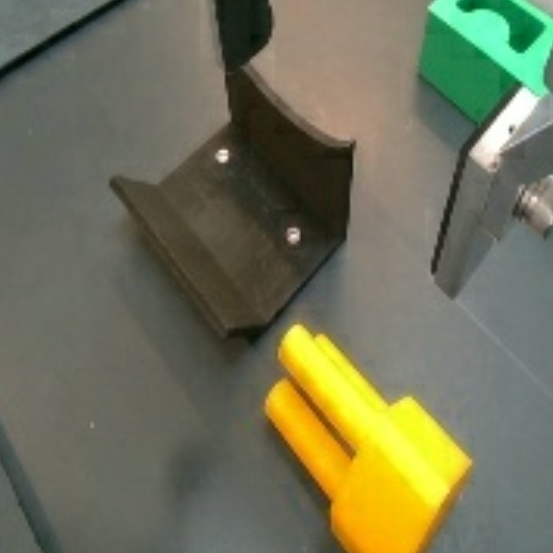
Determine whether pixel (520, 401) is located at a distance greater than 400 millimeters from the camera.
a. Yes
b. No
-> b.
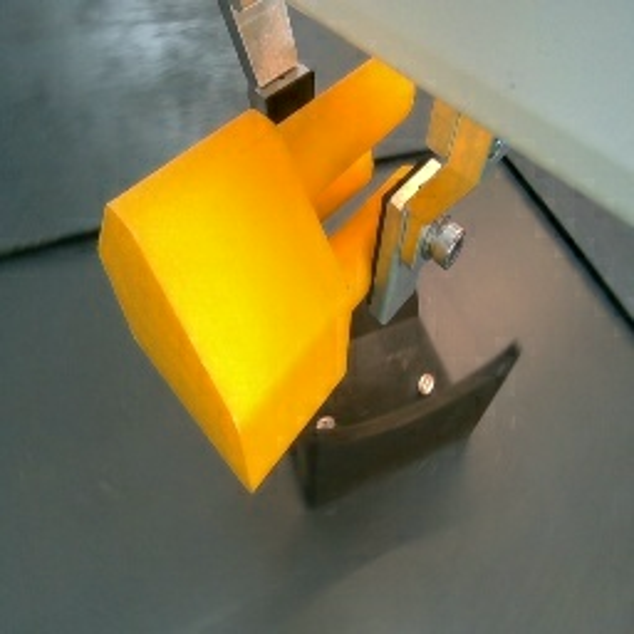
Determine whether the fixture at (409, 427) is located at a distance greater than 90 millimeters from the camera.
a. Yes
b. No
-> a.
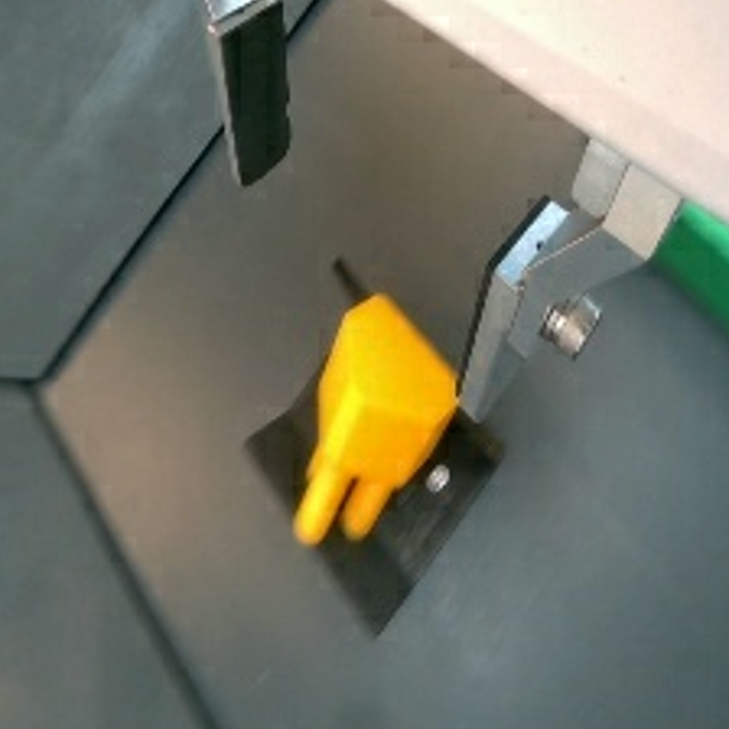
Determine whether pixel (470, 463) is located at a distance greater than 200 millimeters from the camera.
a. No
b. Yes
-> b.
